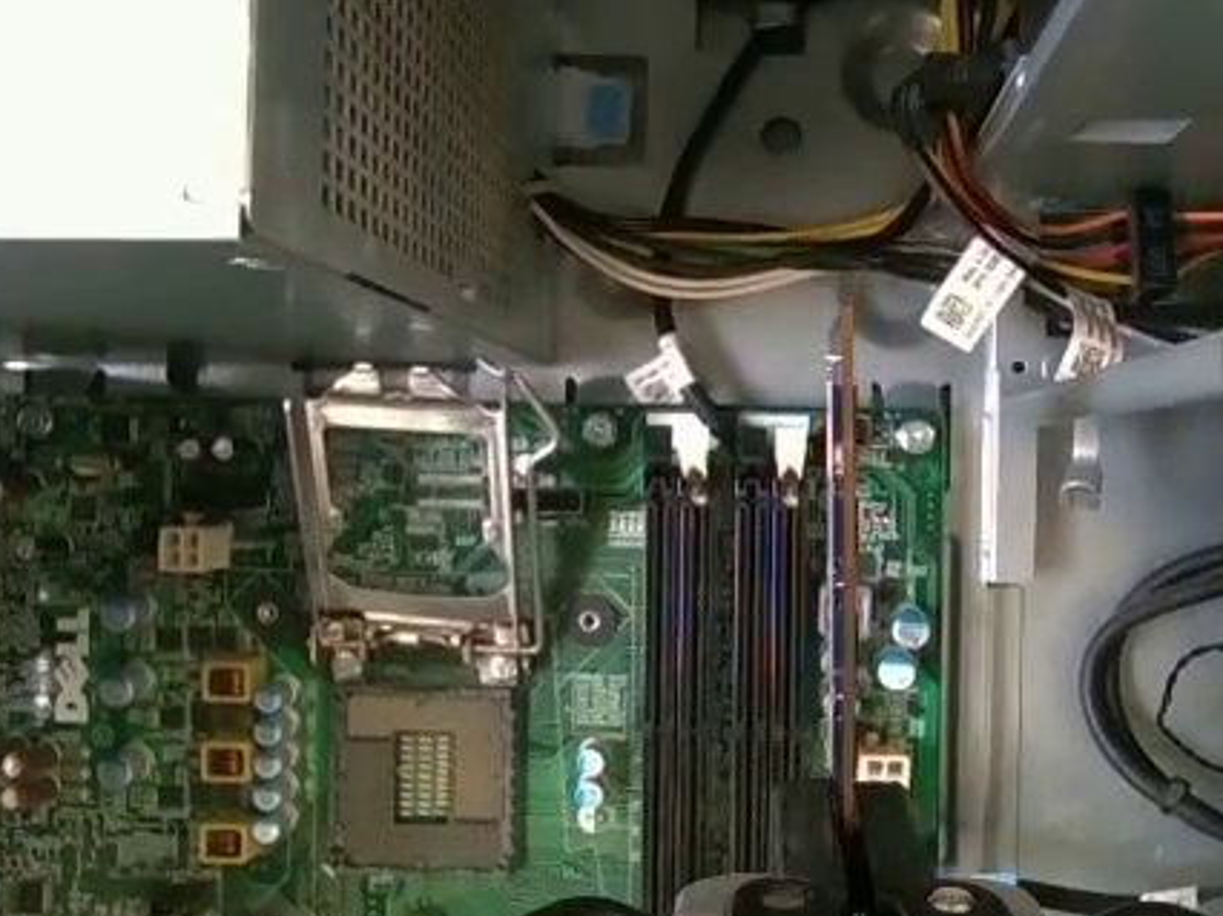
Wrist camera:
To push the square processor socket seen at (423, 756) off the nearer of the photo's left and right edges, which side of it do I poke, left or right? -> right
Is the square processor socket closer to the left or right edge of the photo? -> left
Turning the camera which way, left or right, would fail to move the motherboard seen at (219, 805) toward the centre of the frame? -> right
